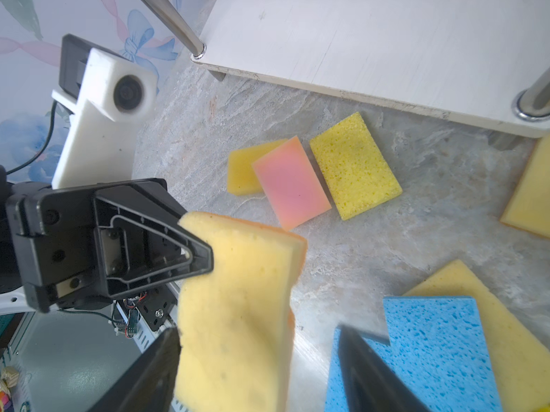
<question>How far should the pale yellow sponge seen at (242,179) move left/right, up/down and forward/back, in the camera's frame, to reach where the bright yellow sponge seen at (361,181) is?
A: left 6.3 in, then down 0.4 in, then back 3.0 in
B: right 6.3 in, then down 0.4 in, then back 3.0 in</question>
<answer>B</answer>
<question>To bring the blue sponge seen at (436,354) to the pale yellow sponge seen at (242,179), should the robot move it toward the left or the right side of the image?
A: left
B: right</question>
<answer>A</answer>
<question>Should the gripper move down or up in the image to stay away from the blue sponge seen at (436,354)?
A: down
B: up</question>
<answer>B</answer>
<question>With respect to the camera, is the blue sponge seen at (436,354) moved farther or closer when it's brought to the pale yellow sponge seen at (242,179)?
A: farther
B: closer</question>
<answer>A</answer>
